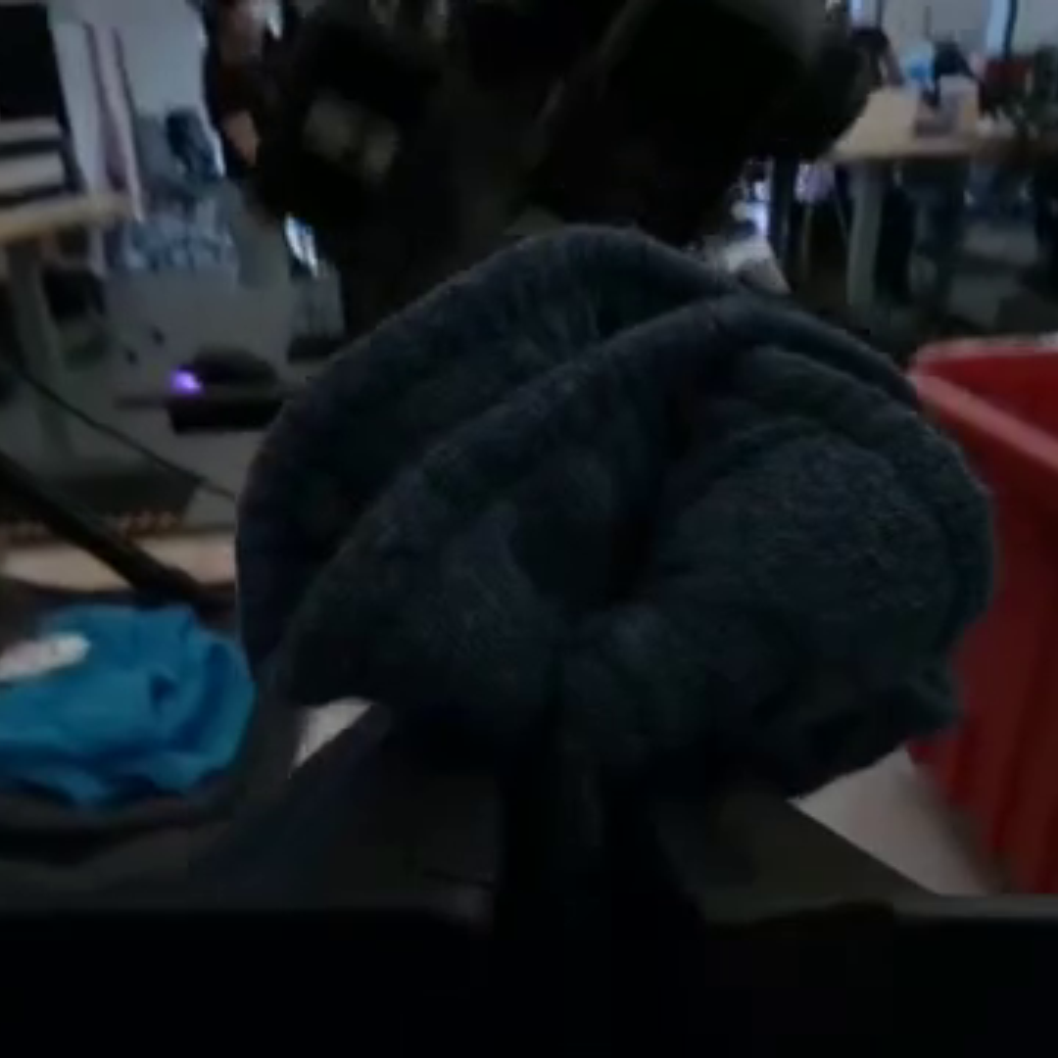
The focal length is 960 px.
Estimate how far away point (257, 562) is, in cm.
10.1
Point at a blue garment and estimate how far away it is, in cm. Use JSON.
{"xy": [101, 733], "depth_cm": 50.0}
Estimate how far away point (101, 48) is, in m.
3.645
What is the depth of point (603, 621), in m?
0.090
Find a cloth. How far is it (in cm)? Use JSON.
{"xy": [615, 518], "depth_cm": 9.7}
